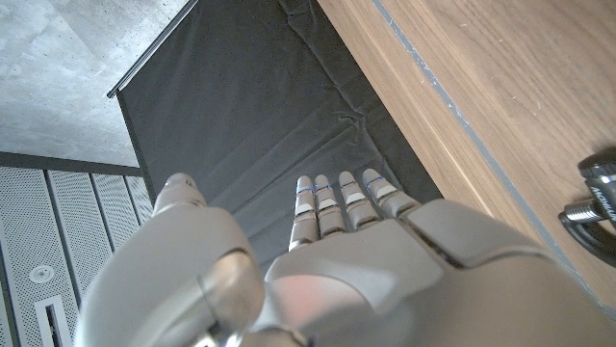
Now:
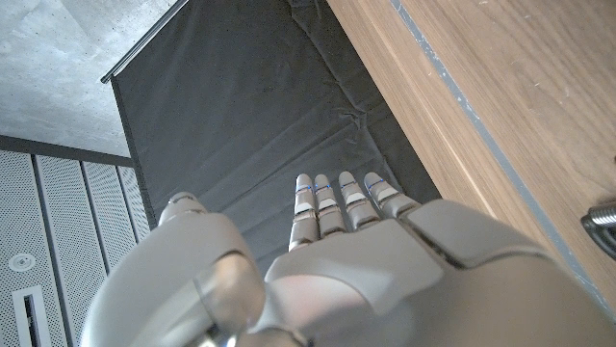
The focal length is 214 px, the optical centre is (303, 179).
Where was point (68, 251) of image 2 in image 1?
[84, 261]
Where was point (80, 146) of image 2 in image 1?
[89, 158]
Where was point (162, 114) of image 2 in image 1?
[167, 125]
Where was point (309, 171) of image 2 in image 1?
[311, 173]
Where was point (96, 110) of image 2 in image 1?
[103, 123]
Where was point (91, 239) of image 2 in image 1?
[105, 248]
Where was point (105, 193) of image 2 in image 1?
[115, 204]
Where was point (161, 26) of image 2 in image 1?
[162, 40]
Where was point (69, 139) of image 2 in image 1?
[79, 152]
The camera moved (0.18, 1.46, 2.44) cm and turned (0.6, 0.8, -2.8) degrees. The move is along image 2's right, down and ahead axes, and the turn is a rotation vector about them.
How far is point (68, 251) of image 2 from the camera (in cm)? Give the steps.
Match in image 1: (84, 261)
Lens distortion: small, but non-square pixels can throw off triangulation
Depth by eye ≈ 104.3 cm
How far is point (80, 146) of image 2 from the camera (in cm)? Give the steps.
Match in image 1: (89, 158)
Lens distortion: small
With the camera's turn undone = (89, 158) rotated by (-0.6, -0.8, 2.8) degrees = (84, 149)
Disparity in x = 84 - 80 = 4 px, too small to triangulate
Depth by eye ≈ 126.3 cm
